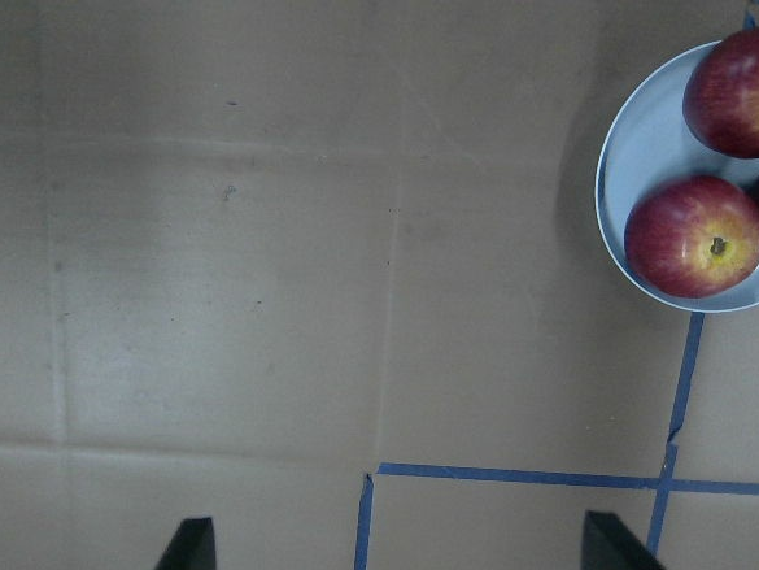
Along the viewing direction, how far away is the plate @ column 651, row 148? Use centimetres. Tell me briefly.
Answer:
Somewhere near 41.8 cm.
Along the viewing direction, how far away is the apple @ column 694, row 230? Use centimetres. Tell me briefly.
Answer:
Somewhere near 36.5 cm.
What's the left-right separation from the fingertips to the apple @ column 694, row 230? Use centimetres. Tell me briefly.
Answer:
Best guess: 19.7 cm to the right.
